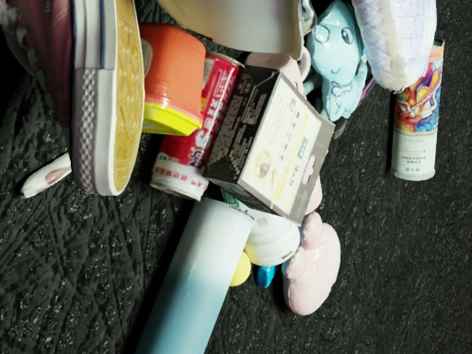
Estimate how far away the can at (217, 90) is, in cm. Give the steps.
Edge pixels: (214, 53), (174, 195)
True span across the view ≈ 13.7 cm
Span in the image = √((214 − 174)² + (195 − 53)²) = 148 px
Focal length ≈ 840 px
Depth = focal length × true span ÷ span in the image = 840 × 13.7 ÷ 148 = 77.8 cm
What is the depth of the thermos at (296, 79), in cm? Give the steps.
Edge pixels: (255, 52), (318, 206)
True span across the view ≈ 18.3 cm
Span in the image = √((318 − 255)² + (206 − 52)²) = 166 px
Depth = focal length × true span ÷ span in the image = 840 × 18.3 ÷ 166 = 92.6 cm
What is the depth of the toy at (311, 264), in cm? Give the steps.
Edge pixels: (331, 225), (292, 311)
True span across the view ≈ 12.0 cm
Span in the image = √((331 − 292)² + (311 − 225)²) = 94 px
Depth = focal length × true span ÷ span in the image = 840 × 12.0 ÷ 94 = 107.2 cm
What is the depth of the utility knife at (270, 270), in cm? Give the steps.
Edge pixels: (320, 182), (258, 285)
True span across the view ≈ 15.0 cm
Span in the image = √((320 − 258)² + (285 − 182)²) = 120 px
Depth = focal length × true span ÷ span in the image = 840 × 15.0 ÷ 120 = 105.0 cm
